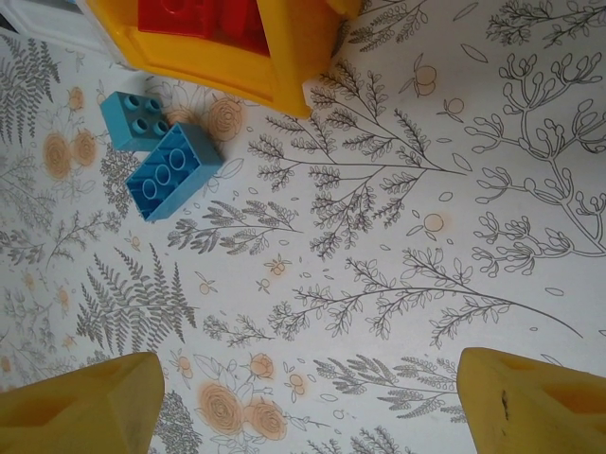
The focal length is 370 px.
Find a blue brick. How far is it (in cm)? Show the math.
Location: (184, 161)
Edge pixels: (152, 153), (192, 194)
Apparent size = sqrt((192 - 152)**2 + (194 - 153)**2) = 57 px
Actual size ~ 3.6 cm
Distance = focal length * actual size / apparent size = 370 * 3.6 / 57 = 23.4 cm
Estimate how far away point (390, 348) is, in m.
0.200
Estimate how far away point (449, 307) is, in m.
0.182
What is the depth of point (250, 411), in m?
0.254
